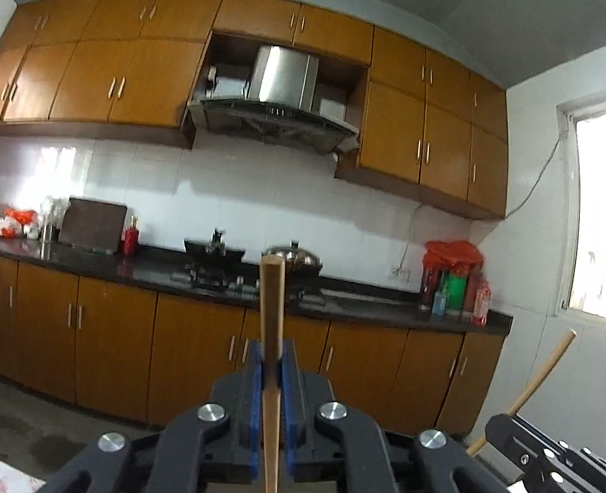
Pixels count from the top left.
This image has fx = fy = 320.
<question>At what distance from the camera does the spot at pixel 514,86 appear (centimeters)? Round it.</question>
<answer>181cm.</answer>
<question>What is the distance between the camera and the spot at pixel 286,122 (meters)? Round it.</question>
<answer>1.51m.</answer>
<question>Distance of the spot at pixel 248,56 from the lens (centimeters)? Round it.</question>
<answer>171cm.</answer>
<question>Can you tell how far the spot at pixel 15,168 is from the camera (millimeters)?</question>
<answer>1524mm.</answer>
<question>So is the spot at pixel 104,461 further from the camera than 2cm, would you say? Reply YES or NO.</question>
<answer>YES.</answer>
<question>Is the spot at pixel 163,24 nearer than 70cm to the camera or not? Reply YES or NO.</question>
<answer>NO.</answer>
